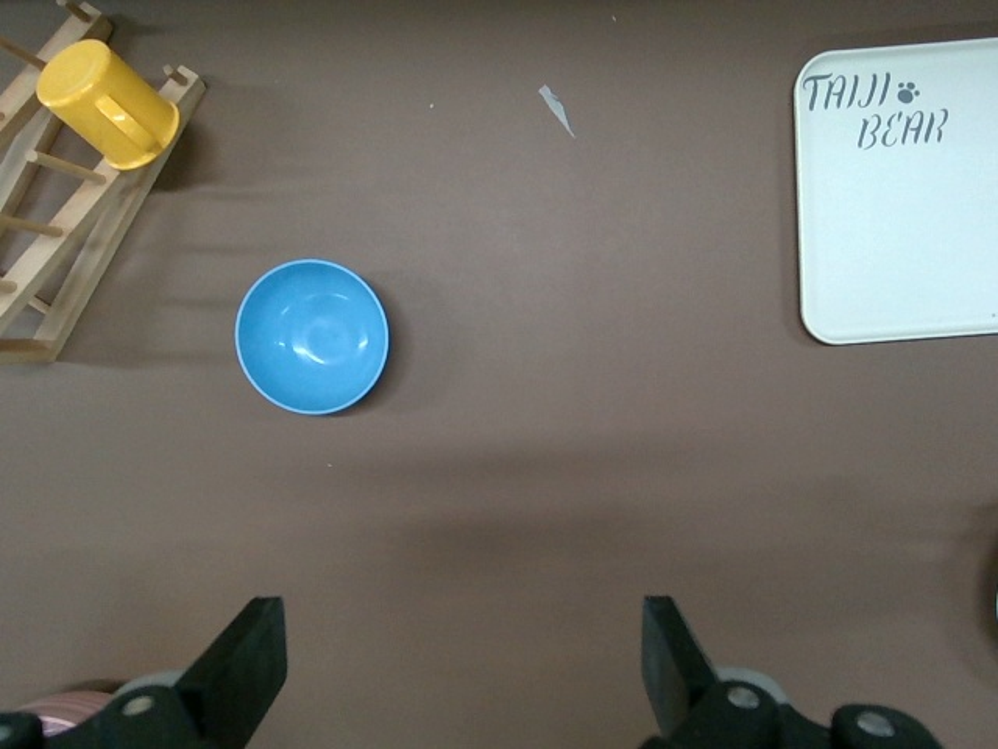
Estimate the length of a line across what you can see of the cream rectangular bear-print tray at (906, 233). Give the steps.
Actual size ~ 26.6 cm
Edge pixels: (895, 46), (895, 340)
Apparent size = 340 - 46 = 294 px
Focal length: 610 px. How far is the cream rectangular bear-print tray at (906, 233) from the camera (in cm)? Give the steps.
Depth = focal length * actual size / apparent size = 610 * 26.6 / 294 = 55.2 cm
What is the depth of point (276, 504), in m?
0.59
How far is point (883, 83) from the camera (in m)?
0.54
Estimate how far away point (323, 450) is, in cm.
58.1
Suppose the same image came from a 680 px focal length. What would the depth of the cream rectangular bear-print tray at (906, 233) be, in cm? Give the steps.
Depth = focal length * actual size / apparent size = 680 * 26.6 / 294 = 61.5 cm
